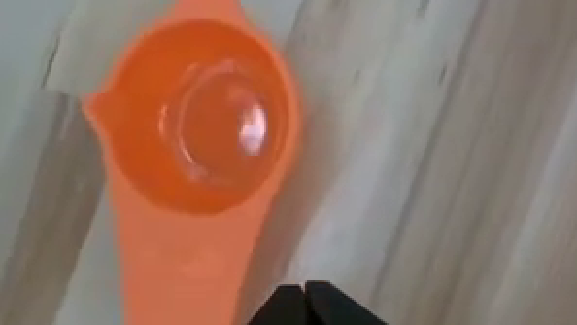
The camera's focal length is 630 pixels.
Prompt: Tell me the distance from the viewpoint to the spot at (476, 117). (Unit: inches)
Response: 7.6

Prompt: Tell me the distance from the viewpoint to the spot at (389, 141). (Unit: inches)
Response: 7.8

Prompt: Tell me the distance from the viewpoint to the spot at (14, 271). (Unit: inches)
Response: 8.7

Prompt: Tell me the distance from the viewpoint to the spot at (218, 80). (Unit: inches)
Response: 7.9

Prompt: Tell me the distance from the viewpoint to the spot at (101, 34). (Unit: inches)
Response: 8.9

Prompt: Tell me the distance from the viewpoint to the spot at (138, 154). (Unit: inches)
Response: 7.5

